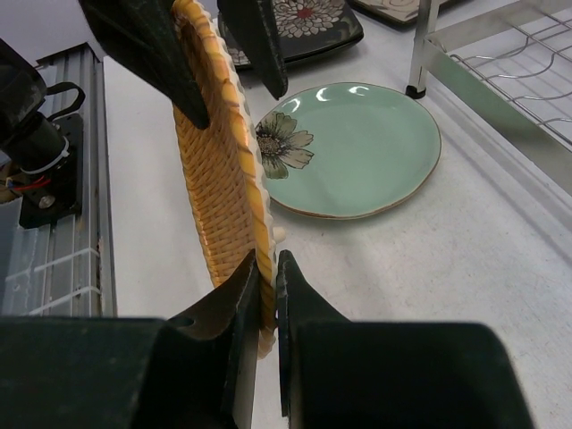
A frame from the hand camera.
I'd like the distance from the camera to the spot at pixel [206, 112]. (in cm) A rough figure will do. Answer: approximately 17 cm
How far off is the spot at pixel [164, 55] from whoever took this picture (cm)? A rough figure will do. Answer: approximately 15 cm
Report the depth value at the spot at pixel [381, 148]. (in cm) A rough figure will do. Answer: approximately 37 cm
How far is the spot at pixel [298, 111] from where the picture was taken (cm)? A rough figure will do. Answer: approximately 42 cm
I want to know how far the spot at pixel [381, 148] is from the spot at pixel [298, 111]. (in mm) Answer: approximately 115 mm
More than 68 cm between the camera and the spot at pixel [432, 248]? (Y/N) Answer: N
